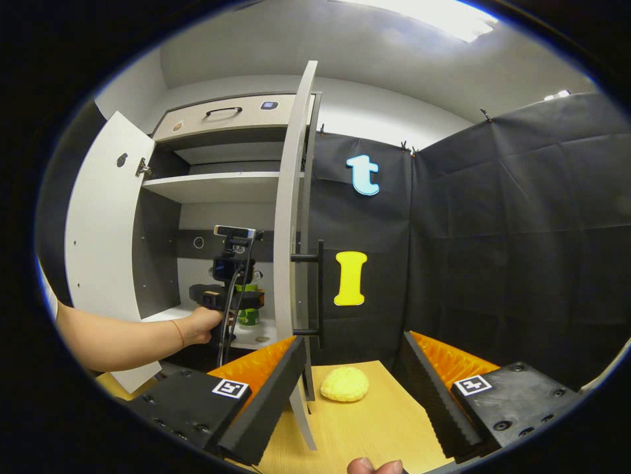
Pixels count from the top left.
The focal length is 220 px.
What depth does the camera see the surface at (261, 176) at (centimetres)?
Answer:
That's 46.4 cm.
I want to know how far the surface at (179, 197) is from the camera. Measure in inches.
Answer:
The surface at (179, 197) sits about 24.0 in away.
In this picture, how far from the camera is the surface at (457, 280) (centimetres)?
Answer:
Depth: 77.7 cm.
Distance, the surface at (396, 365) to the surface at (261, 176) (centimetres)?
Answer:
approx 138.7 cm
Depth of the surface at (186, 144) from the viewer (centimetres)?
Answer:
51.1 cm.
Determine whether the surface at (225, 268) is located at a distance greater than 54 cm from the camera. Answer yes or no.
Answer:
no
